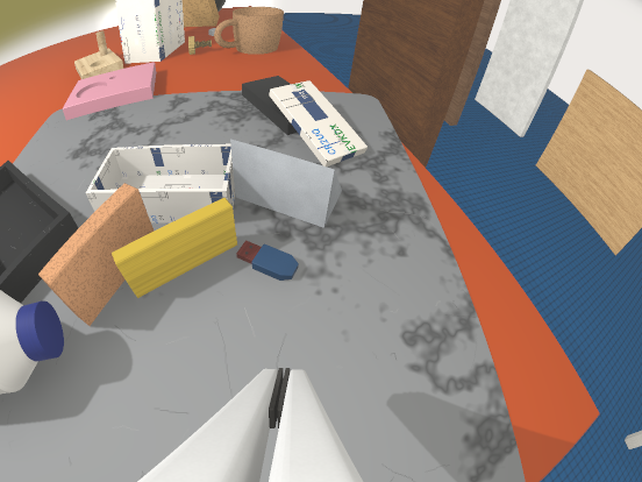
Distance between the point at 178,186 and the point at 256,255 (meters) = 0.092
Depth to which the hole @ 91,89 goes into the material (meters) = 0.005
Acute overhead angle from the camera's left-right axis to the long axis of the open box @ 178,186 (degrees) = 4
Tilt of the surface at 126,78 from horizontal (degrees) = 0
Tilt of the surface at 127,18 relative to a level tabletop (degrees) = 90
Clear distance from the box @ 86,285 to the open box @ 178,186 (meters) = 0.010
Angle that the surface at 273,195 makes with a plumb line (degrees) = 0
